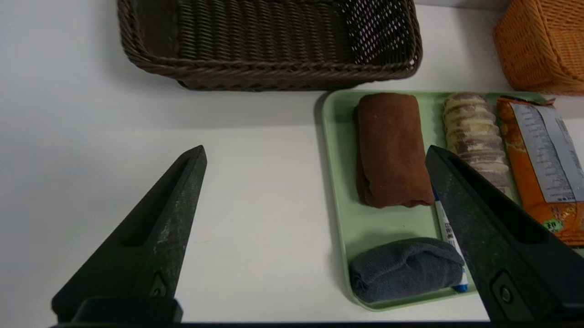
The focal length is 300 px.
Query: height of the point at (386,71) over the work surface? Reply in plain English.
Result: It's 9.5 cm up.
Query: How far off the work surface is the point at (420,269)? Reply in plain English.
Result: It's 4.7 cm up.
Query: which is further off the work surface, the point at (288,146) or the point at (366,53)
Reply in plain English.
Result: It's the point at (366,53).
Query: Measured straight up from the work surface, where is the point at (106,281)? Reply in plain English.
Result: It's 26.1 cm up.
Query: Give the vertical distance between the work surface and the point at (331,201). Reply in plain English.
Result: Its height is 0.0 cm.
